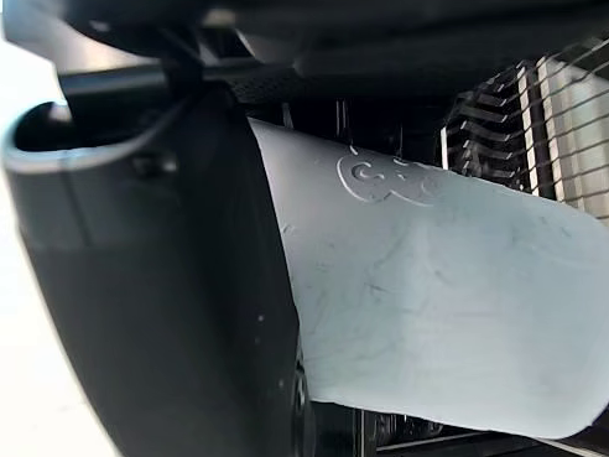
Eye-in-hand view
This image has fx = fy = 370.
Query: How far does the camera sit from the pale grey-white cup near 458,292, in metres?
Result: 0.078 m
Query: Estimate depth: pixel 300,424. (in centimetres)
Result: 7.9 cm
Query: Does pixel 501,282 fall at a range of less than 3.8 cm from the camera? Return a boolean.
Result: false
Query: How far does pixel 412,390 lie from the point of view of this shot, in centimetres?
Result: 8.2 cm
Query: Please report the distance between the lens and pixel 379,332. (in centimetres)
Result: 7.9 cm
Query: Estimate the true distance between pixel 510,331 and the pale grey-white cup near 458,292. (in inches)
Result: 0.5 in
